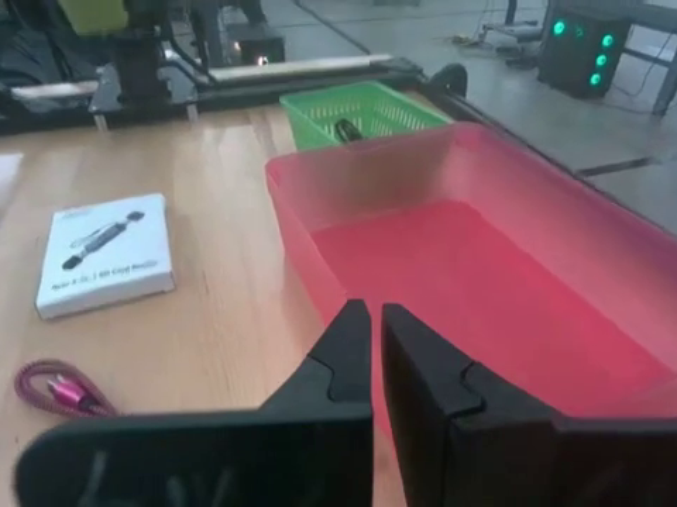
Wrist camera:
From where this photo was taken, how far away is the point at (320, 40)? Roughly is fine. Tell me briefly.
12 feet.
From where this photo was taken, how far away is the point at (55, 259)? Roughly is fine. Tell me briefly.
1 foot.
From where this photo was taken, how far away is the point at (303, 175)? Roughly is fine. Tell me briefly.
1 foot.
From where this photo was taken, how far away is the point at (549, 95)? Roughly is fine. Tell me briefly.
10 feet.
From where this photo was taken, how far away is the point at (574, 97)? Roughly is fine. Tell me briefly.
10 feet.
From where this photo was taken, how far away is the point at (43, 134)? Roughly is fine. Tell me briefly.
2 feet.
